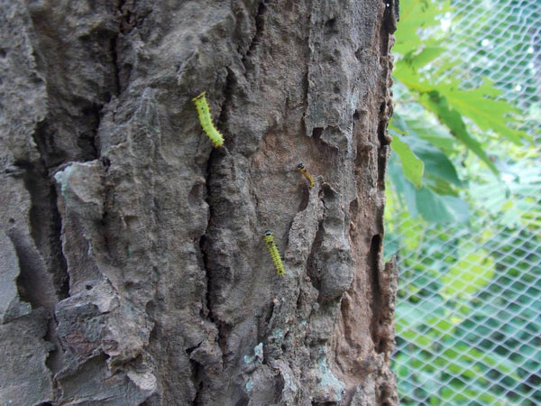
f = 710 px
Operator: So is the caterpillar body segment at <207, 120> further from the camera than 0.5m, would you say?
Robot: no
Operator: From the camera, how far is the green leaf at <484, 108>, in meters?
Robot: 0.515m
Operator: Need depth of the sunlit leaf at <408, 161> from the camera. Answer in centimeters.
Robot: 40.5cm
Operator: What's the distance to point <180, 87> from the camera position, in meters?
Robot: 0.261m
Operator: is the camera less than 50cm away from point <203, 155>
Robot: yes
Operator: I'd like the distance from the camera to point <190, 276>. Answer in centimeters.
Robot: 27.4cm
